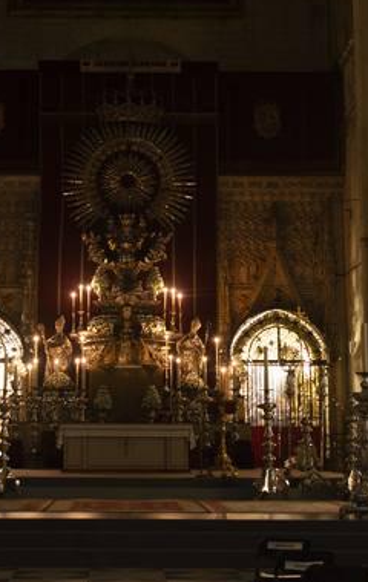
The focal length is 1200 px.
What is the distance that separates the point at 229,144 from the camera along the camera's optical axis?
26.5 metres

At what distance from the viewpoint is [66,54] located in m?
28.4

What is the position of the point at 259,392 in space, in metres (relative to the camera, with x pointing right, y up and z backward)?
(1.66, -2.24, -26.98)

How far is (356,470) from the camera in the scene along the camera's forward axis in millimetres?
15051

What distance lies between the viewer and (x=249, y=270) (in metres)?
26.6

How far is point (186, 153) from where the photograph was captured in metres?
26.2

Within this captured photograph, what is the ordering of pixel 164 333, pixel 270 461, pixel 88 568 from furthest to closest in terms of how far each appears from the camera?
pixel 164 333, pixel 270 461, pixel 88 568

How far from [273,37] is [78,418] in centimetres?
1157

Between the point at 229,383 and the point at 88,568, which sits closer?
the point at 88,568

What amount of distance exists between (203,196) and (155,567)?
1432 cm

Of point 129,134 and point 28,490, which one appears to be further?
point 129,134

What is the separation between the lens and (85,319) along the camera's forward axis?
83.3 ft

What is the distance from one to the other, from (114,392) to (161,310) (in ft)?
10.5

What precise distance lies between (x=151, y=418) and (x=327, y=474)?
174 inches

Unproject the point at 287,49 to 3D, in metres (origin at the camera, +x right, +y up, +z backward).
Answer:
(2.48, 5.77, -28.61)

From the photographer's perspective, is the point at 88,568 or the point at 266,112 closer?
the point at 88,568

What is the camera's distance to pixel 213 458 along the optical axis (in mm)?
24348

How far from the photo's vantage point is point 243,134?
26.5 metres

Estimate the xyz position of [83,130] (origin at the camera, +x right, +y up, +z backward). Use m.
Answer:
(-2.20, 3.52, -26.15)

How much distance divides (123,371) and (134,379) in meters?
0.24

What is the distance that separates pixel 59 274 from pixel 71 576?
46.6 feet

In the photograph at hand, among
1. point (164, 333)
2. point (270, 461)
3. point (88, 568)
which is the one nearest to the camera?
point (88, 568)

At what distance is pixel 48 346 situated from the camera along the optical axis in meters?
23.5
